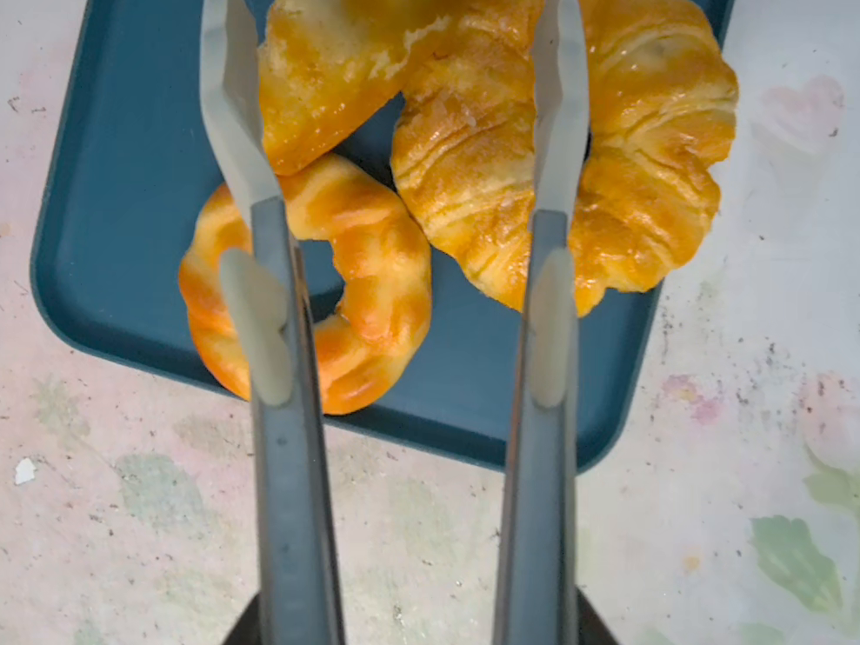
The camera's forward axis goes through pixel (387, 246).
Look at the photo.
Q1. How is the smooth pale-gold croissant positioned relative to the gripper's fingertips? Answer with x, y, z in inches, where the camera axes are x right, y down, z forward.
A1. (-0.4, -5.4, 4.1)

